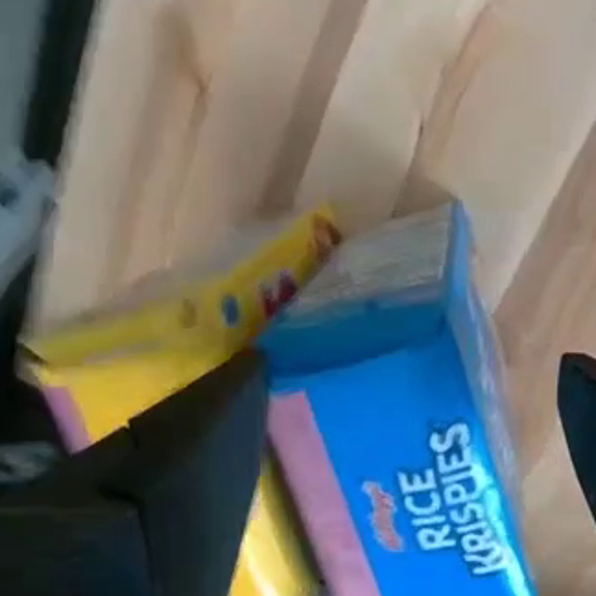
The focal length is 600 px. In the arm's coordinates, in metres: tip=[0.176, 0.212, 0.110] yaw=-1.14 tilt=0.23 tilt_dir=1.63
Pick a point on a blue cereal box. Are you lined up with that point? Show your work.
Blue cereal box: at (395, 443)
Going straight down, the gripper lands at: (425, 358)
Offset right in the picture: about -0.005 m
Offset up in the picture: about -0.021 m
Picture right, in the arm's axes = (cos(yaw), sin(yaw)) = (cos(-1.14), sin(-1.14)) = (0.418, -0.909)
Picture up, in the arm's axes = (-sin(yaw), cos(yaw)) = (0.909, 0.418)
Move = offset right * picture right + offset up * picture up = -0.005 * (0.418, -0.909) + (-0.021) * (0.909, 0.418) = (-0.021, -0.004) m
New position = tip + move = (0.176, 0.212) + (-0.021, -0.004) = (0.155, 0.208) m
Distance to move = sqrt((-0.021)^2 + (-0.004)^2) = 0.021 m
Lined up (within 0.02 m)? 0.021 >= 0.02, so no
